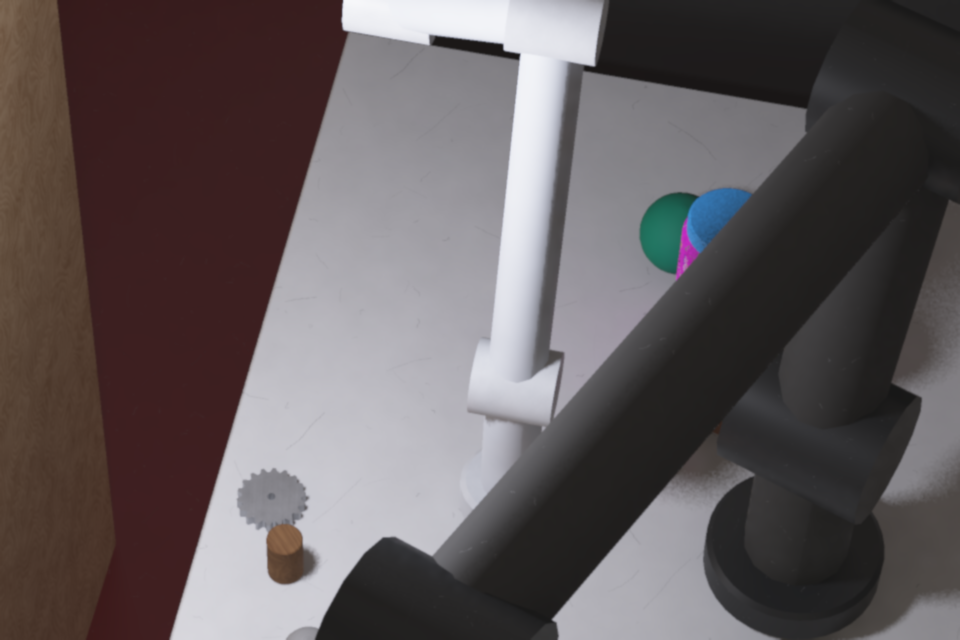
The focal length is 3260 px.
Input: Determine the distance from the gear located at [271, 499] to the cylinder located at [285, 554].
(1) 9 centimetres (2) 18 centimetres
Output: (1) 9 centimetres
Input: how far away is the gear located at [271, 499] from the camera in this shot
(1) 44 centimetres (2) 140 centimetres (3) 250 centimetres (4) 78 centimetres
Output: (3) 250 centimetres
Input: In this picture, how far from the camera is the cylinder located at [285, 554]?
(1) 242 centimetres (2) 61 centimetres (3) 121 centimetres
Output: (1) 242 centimetres
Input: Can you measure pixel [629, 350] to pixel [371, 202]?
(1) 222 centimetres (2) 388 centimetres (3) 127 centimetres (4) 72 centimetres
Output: (4) 72 centimetres
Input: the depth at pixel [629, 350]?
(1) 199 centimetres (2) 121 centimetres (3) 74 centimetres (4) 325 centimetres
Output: (1) 199 centimetres
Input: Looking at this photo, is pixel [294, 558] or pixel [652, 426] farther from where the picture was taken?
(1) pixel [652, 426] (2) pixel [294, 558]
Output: (2) pixel [294, 558]
